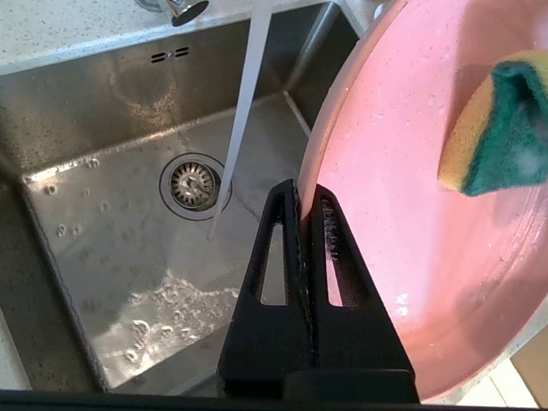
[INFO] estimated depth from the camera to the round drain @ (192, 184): 24.2 in
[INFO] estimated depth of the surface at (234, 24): 19.2 in
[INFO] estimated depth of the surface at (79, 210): 21.6 in
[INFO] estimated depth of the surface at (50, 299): 17.5 in
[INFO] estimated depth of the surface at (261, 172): 25.7 in
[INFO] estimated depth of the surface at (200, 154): 25.0 in
